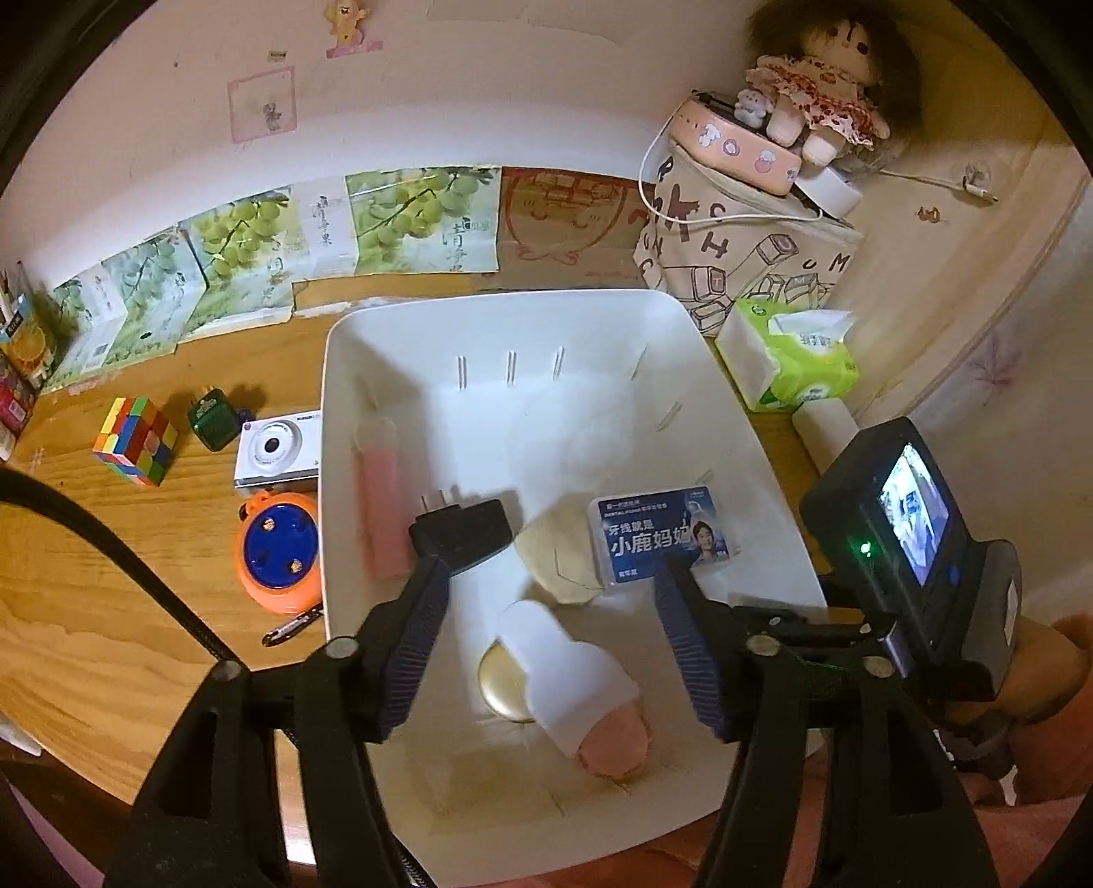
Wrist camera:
Q1. Ignoring the half of the frame that the orange-and-blue round toy is in, which half remains to look at, right or left?
A1. right

Q2. To approach the orange-and-blue round toy from the side facing the black plug adapter, do I come in from the left or right, in the camera view?
A2. right

Q3. If a line-scan sensor read this frame column by column starting from the left edge, which would it capture first, the green block @ 216,421 or the gold disc?
A3. the green block

Q4. Looking from the camera, should the label 'the pink tube is on the right of the green block @ 216,421' be rejected?
A4. no

Q5. For a narrow frame that holds only half the photo, left or right, which half should go in so the part of the canvas bag @ 745,253 is excluded?
A5. left

Q6. Viewing this photo on a small screen that starts at the top and scrolls down, which of the blurred white-and-pink bottle @ 581,684 or the pink tube comes into view last?
A6. the blurred white-and-pink bottle

